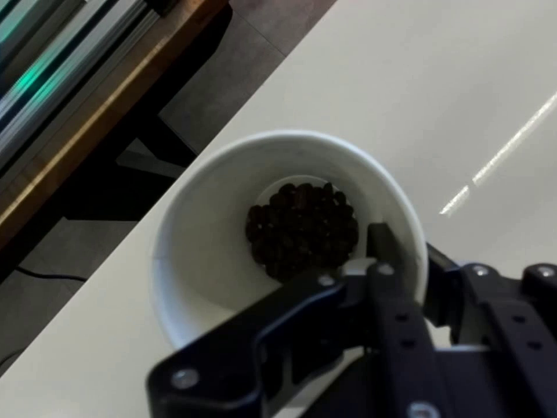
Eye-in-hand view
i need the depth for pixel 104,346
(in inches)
12.3 inches.
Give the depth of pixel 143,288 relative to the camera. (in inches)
12.1 inches.
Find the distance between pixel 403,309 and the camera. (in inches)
3.9 inches.
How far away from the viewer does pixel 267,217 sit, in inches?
9.6 inches.
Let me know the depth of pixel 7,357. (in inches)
50.1 inches.
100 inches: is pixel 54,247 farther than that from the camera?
No.
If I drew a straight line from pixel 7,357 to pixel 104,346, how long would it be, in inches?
47.1 inches.
